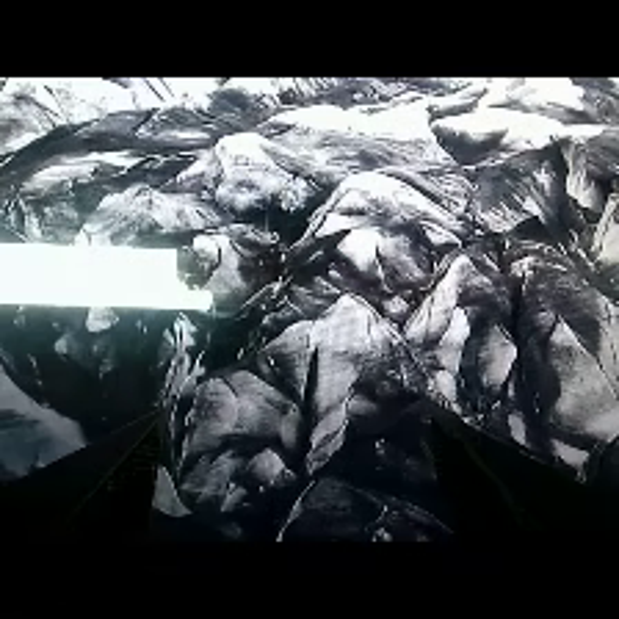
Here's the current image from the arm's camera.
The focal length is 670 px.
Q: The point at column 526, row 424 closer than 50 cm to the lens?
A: yes
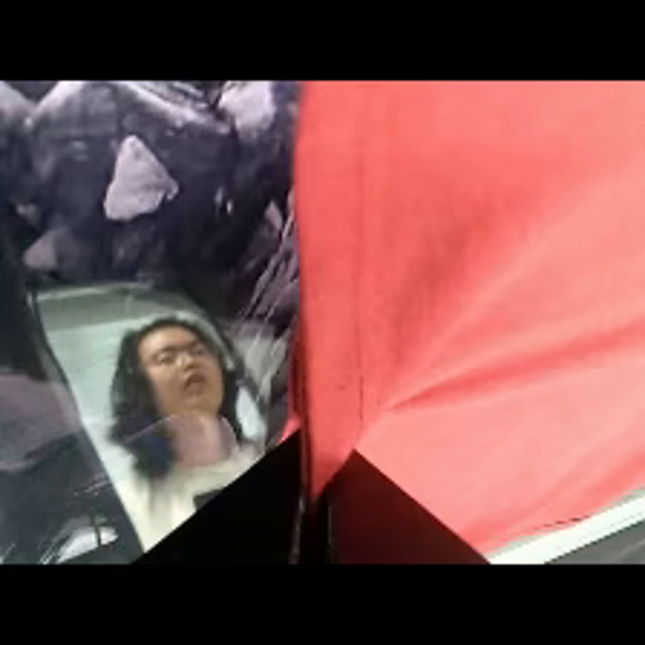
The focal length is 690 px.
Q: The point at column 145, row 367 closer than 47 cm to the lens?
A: yes
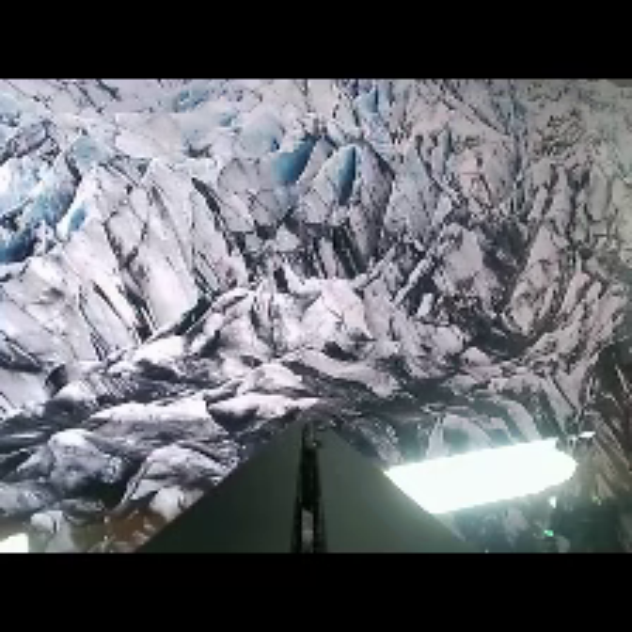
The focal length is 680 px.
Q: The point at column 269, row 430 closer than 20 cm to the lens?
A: no
